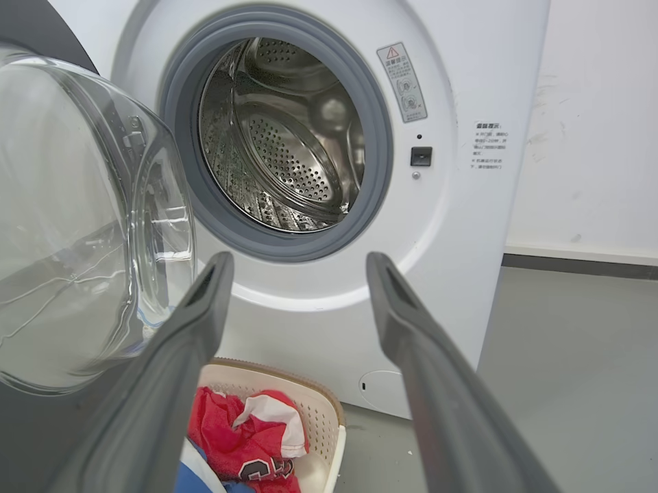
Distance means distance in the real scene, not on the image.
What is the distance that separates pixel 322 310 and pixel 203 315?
458 millimetres

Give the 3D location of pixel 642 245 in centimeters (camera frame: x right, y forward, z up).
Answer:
(81.2, 93.3, 0.3)

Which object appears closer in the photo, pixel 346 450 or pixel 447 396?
pixel 447 396

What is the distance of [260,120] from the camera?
828mm

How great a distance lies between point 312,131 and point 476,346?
0.577m

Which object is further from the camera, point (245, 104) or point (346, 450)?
point (245, 104)

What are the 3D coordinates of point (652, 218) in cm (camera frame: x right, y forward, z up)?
(80.7, 89.8, 7.1)

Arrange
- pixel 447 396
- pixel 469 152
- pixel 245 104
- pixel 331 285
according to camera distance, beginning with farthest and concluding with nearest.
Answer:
pixel 245 104
pixel 331 285
pixel 469 152
pixel 447 396

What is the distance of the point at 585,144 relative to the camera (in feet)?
2.826

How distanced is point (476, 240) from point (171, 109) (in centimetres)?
44.1

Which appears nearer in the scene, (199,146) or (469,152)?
(469,152)

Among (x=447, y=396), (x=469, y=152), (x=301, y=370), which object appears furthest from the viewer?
(x=301, y=370)

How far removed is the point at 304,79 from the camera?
75.2cm

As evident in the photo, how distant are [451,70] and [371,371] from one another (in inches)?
17.57

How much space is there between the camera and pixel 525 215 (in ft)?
3.208

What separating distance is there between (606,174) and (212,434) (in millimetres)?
1046

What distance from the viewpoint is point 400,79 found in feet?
1.197

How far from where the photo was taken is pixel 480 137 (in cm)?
35.5

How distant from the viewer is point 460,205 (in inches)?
15.50

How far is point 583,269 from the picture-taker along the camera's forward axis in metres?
1.001

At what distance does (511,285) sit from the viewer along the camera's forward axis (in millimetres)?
983

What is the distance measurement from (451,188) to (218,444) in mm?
485

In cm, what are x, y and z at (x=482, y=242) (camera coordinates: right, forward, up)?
(17.5, 40.8, 0.5)
